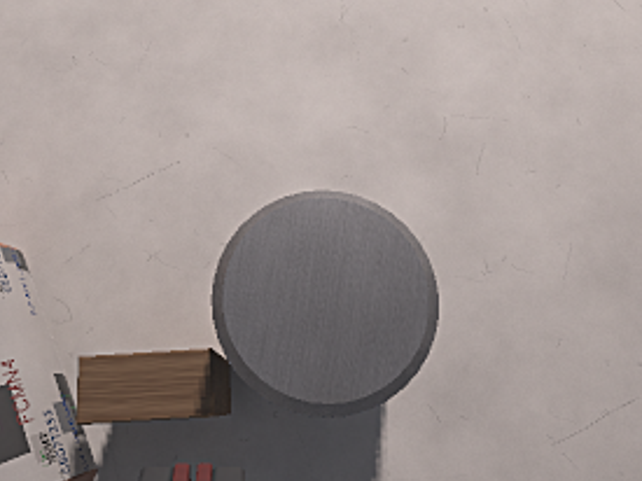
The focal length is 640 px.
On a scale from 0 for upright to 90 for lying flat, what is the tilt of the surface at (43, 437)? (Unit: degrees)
36
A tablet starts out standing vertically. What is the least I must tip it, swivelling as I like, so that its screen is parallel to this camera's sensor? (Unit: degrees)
76
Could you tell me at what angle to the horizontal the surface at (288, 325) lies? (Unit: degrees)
0
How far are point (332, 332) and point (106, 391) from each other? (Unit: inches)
3
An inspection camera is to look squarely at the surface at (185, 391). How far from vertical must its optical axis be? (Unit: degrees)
0
